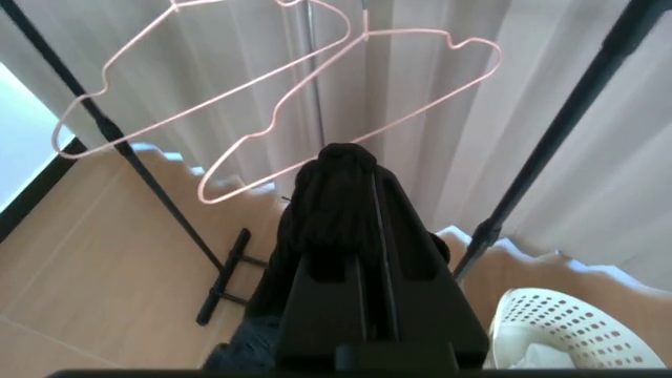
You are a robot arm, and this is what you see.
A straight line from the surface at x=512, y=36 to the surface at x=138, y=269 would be 4.9 ft long.
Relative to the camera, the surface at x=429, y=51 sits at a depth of 2.5 ft.
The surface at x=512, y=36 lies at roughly 2.2 ft from the camera.
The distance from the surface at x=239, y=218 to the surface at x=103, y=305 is 2.0 ft.
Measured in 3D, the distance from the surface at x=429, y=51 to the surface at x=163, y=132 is 3.9 ft.
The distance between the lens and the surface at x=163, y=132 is 4.9 ft.
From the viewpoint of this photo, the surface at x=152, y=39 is 3.2 ft away.
